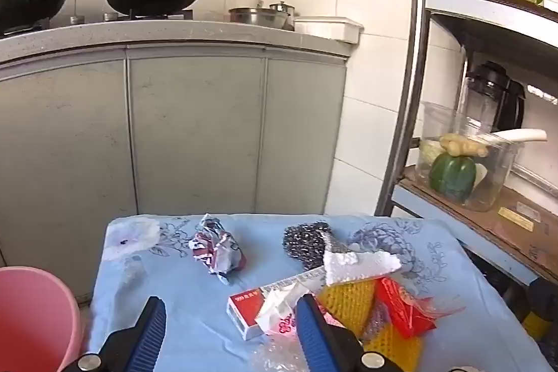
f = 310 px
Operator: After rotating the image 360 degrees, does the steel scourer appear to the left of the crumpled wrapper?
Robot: no
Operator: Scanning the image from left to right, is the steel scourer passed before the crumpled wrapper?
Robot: no
